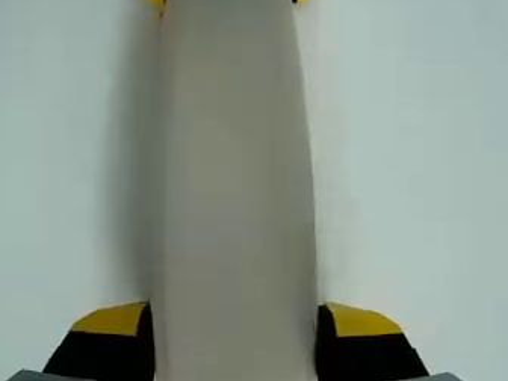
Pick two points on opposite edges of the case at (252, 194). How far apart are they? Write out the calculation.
True span ~ 5.2 cm
Opposite edges: (156, 194), (313, 194)
Span in the image = 313 - 156 = 157 px
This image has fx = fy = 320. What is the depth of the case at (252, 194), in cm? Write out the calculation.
Distance = focal length * true span / span in the image = 320 * 5.2 / 157 = 10.6 cm
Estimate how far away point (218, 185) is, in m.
0.100
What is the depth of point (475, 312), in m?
0.117
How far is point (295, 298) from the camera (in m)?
0.090
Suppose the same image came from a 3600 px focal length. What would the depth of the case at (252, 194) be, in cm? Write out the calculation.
Distance = focal length * true span / span in the image = 3600 * 5.2 / 157 = 119.2 cm
